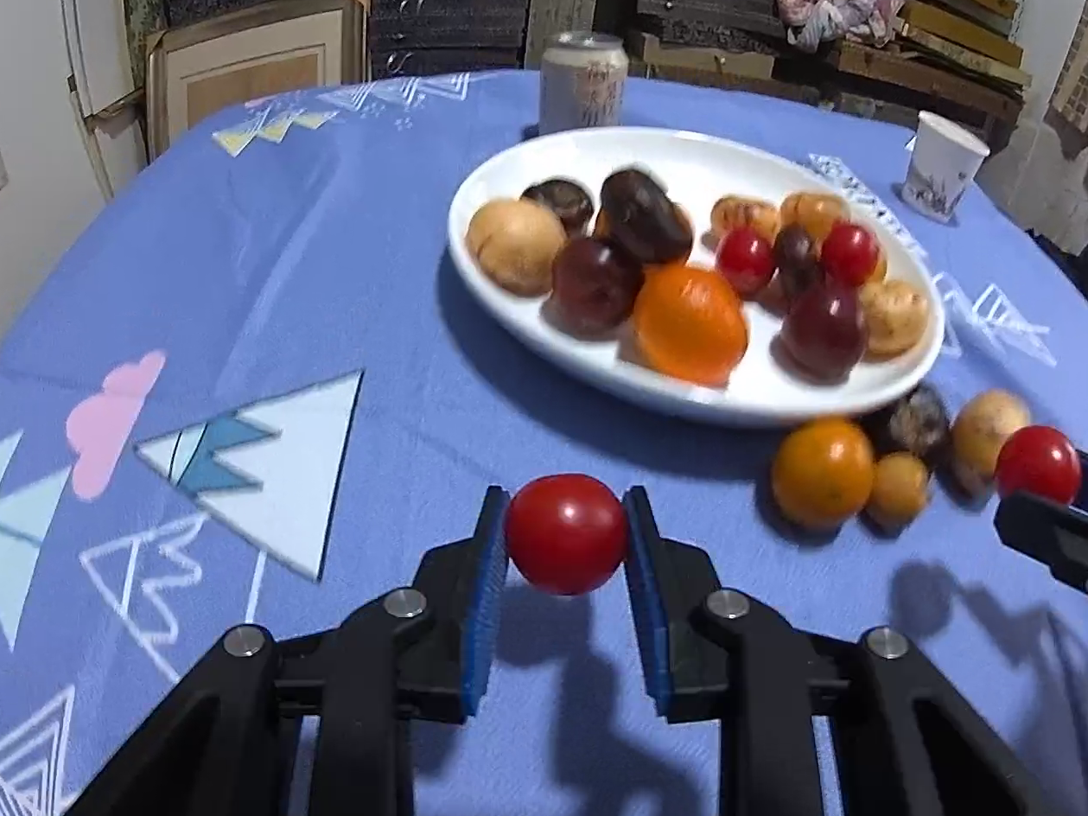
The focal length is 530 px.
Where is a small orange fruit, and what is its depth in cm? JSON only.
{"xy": [689, 316], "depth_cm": 18.1}
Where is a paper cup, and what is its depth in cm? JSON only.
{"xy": [948, 156], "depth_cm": 33.7}
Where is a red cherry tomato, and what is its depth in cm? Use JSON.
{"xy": [563, 527], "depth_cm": 10.4}
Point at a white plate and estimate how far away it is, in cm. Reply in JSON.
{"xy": [698, 168], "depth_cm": 33.7}
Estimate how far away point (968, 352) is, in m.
0.252
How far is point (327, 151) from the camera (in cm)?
37.6
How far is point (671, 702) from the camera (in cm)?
6.5
